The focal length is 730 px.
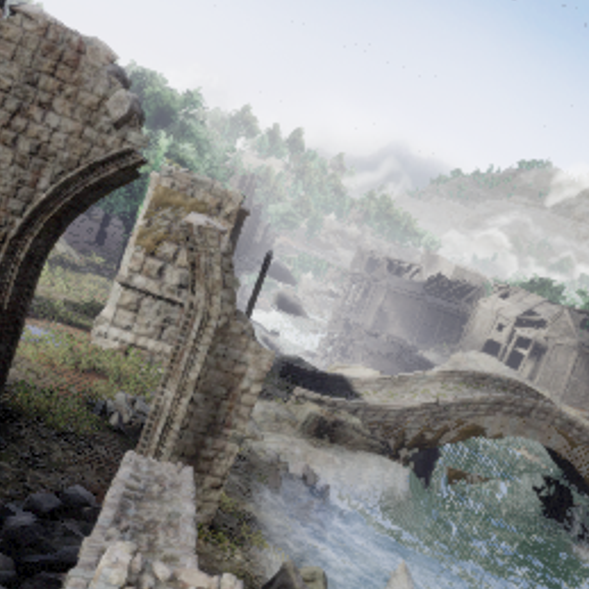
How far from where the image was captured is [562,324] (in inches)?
2535

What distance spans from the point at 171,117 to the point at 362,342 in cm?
3381

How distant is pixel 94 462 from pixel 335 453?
11216 millimetres

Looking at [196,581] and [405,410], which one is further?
[405,410]

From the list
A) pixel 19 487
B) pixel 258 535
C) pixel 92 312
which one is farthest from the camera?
pixel 92 312

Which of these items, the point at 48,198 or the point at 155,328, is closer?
the point at 48,198

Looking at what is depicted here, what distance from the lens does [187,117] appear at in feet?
179

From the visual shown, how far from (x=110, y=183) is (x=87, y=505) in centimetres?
538

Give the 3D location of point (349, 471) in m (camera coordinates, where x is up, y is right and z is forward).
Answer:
(-5.98, 1.91, 23.83)

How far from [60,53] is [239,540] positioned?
9.48m

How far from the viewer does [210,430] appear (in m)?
14.2

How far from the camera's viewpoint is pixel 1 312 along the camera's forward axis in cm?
1322

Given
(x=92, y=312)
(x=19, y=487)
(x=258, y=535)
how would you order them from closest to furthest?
(x=19, y=487), (x=258, y=535), (x=92, y=312)

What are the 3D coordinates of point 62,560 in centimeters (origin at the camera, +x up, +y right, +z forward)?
(-359, -300, 1009)

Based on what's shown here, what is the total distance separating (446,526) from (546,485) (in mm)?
11106

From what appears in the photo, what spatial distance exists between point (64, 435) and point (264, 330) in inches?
1570

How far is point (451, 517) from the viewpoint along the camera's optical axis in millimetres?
26454

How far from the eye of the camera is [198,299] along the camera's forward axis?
45.3 ft

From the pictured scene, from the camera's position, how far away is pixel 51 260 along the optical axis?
35.9m

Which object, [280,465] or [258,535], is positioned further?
[280,465]

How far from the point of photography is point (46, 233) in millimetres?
13284

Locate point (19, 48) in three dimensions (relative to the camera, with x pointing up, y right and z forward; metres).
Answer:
(3.77, -4.16, 12.68)

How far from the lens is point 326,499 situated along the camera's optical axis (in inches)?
818
